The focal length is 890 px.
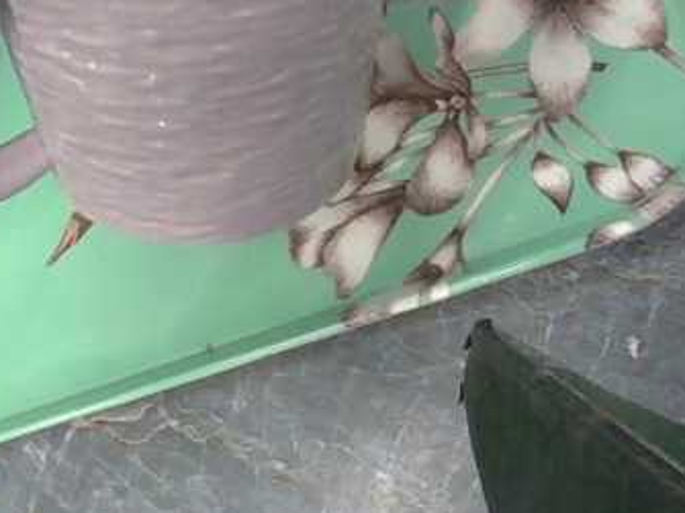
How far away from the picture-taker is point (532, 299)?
253 mm

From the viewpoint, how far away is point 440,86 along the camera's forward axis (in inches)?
10.70

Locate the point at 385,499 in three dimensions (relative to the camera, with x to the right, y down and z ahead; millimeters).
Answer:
(11, 70, 259)

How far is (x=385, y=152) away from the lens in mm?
276

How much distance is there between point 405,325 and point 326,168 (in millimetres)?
70

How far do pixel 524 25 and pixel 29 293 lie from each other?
0.202m

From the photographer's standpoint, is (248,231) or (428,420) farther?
(428,420)

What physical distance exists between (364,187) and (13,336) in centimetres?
15.3

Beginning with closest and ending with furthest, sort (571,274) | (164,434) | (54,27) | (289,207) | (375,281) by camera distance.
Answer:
1. (54,27)
2. (289,207)
3. (571,274)
4. (375,281)
5. (164,434)

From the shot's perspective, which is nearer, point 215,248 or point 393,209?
point 393,209

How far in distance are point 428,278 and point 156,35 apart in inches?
4.59

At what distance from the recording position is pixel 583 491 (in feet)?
0.345

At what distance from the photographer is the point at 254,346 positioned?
270 mm

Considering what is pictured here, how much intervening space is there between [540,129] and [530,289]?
0.045m

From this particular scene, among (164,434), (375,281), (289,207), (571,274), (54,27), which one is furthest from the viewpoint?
(164,434)

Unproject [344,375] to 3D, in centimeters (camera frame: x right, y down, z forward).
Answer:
(0.0, 3.6, 27.2)

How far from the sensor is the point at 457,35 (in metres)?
0.273

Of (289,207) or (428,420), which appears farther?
(428,420)

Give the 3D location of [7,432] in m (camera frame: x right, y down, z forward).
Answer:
(-0.120, 0.063, 0.305)

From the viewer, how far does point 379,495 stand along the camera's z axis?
0.853ft

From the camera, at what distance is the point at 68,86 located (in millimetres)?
188

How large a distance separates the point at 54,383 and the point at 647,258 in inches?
8.03

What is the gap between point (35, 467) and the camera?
12.52 inches
